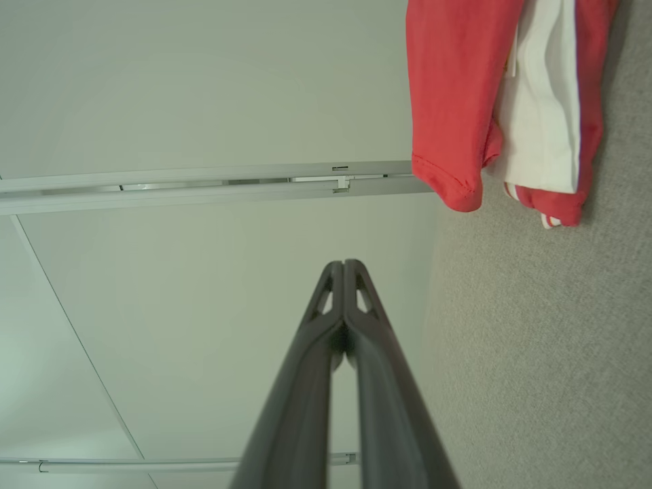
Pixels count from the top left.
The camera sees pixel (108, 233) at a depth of 24.4 inches.
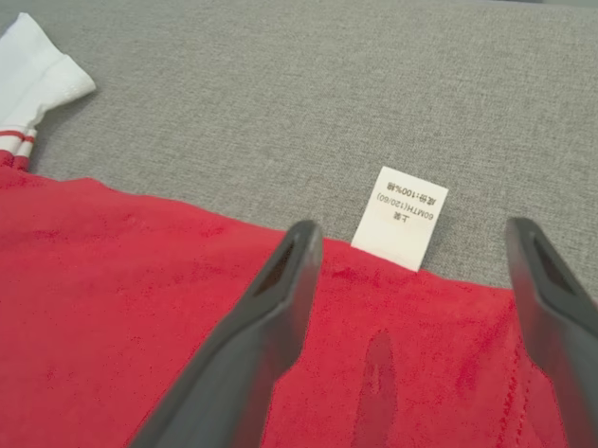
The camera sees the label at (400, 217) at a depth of 6.2 inches.
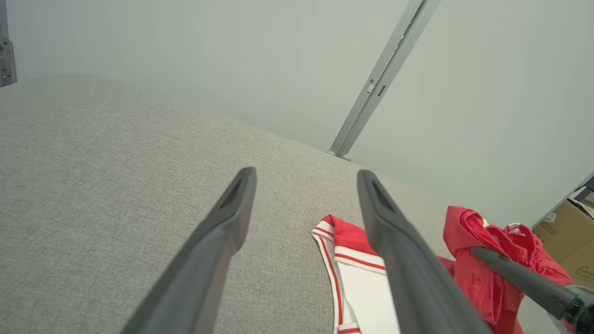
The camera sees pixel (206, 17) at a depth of 24.3 inches.
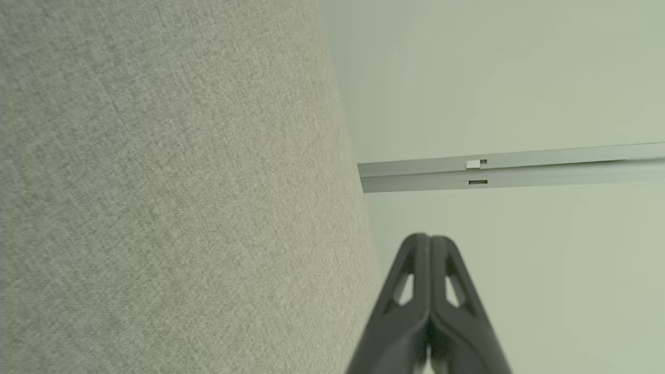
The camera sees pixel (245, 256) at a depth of 9.4 inches.
